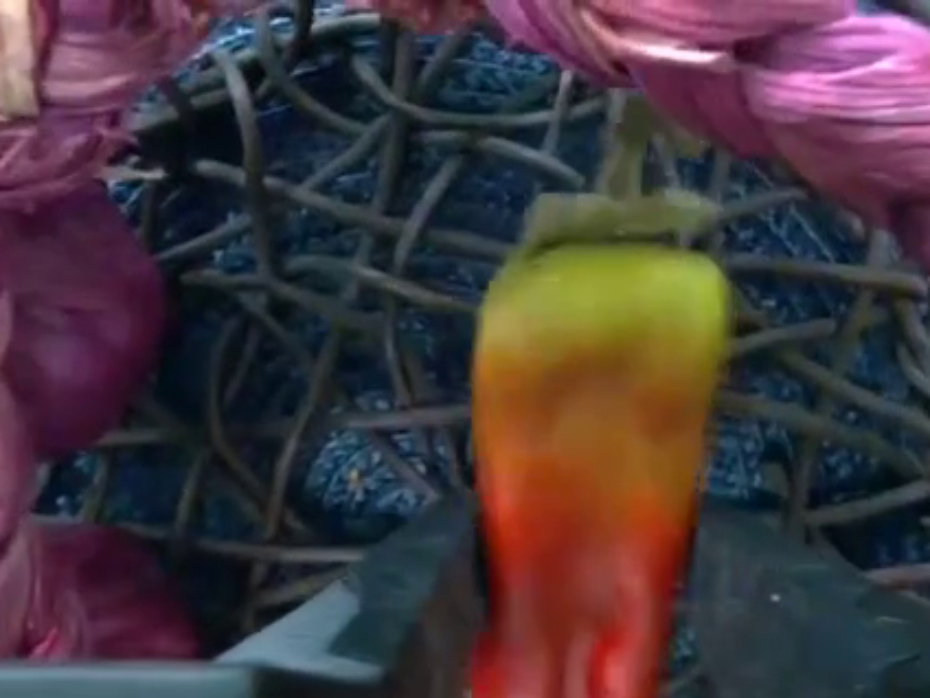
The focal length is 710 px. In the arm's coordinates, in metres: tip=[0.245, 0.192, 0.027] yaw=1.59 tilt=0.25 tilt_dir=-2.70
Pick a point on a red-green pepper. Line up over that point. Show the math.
Red-green pepper: at (591, 470)
Spot straight below the gripper: (594, 524)
Offset right in the image ≈ -0.001 m
Offset up in the image ≈ 0.012 m
Image right, in the arm's axes = (cos(yaw), sin(yaw)) = (cos(1.59), sin(1.59)) = (-0.019, 1.000)
Image up, in the arm's axes = (-sin(yaw), cos(yaw)) = (-1.000, -0.019)
Move = offset right * image right + offset up * image up = -0.001 * (-0.019, 1.000) + 0.012 * (-1.000, -0.019) = (-0.012, -0.001) m
New position = tip + move = (0.245, 0.192) + (-0.012, -0.001) = (0.233, 0.191) m
Distance to move = sqrt((-0.012)^2 + (-0.001)^2) = 0.012 m
Lined up to begin with (within 0.02 m)? 0.012 < 0.02, so yes
